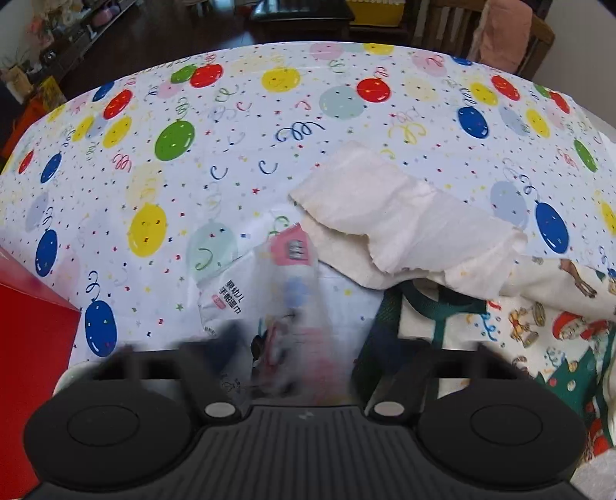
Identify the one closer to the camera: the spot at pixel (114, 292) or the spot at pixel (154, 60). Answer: The spot at pixel (114, 292), by the look of it.
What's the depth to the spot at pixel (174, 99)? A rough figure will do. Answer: The camera is 26 centimeters from the spot at pixel (174, 99).
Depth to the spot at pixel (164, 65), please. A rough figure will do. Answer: 29 centimeters, roughly.
